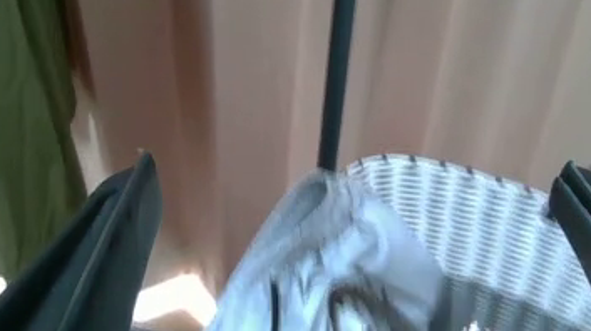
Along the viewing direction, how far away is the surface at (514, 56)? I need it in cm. 75.6
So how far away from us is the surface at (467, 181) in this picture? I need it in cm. 66.7
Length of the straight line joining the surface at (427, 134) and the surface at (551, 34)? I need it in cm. 21.6
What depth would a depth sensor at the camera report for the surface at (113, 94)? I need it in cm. 82.9
